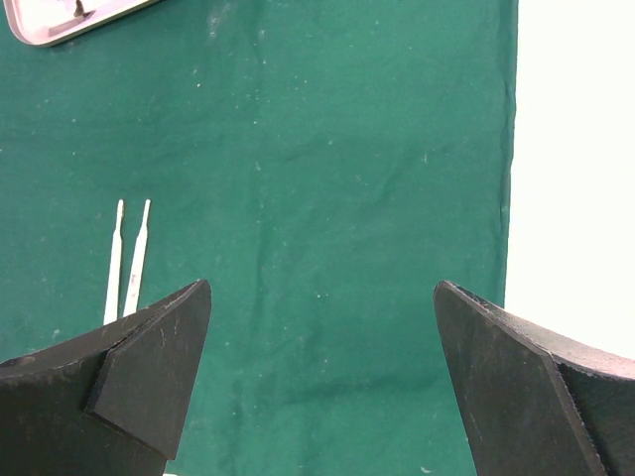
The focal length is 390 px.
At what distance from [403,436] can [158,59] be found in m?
0.36

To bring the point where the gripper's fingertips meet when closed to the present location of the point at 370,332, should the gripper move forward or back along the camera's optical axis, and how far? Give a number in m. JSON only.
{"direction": "forward", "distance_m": 0.143}

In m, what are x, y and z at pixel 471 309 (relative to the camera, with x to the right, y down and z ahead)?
(0.042, 0.019, 0.113)

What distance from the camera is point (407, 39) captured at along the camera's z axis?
0.923ft

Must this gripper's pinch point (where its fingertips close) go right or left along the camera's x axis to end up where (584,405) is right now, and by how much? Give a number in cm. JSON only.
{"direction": "right", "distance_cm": 4.4}

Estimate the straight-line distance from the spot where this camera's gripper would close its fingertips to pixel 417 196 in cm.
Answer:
15.8

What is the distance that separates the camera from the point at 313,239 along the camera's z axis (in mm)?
300

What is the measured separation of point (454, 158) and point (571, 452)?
0.23 m

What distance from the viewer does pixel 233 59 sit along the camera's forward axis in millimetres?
311

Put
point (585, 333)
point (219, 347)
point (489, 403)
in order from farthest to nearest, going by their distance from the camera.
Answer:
point (219, 347)
point (585, 333)
point (489, 403)

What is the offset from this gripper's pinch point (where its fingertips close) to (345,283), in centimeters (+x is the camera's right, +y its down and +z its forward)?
(1.7, 1.1, 14.6)

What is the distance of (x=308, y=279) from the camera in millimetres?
302

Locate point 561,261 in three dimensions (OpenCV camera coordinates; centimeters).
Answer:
(16.1, 1.2, 26.4)

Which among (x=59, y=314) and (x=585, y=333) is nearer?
(x=585, y=333)

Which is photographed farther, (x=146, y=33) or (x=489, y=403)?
(x=146, y=33)

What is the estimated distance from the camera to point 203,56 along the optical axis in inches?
12.45

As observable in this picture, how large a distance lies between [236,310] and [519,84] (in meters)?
0.27

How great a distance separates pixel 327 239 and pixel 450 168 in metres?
0.10

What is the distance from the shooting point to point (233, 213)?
0.31 metres

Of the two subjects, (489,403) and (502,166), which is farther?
(502,166)

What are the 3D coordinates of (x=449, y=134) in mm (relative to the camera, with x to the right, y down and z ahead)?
(88, -78, 276)

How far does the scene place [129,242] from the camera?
0.34 metres

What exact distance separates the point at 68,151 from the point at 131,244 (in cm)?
10.5

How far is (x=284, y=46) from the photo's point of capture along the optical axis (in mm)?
301

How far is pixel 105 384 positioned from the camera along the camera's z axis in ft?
0.26

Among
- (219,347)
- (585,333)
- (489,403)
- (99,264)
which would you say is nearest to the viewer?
(489,403)
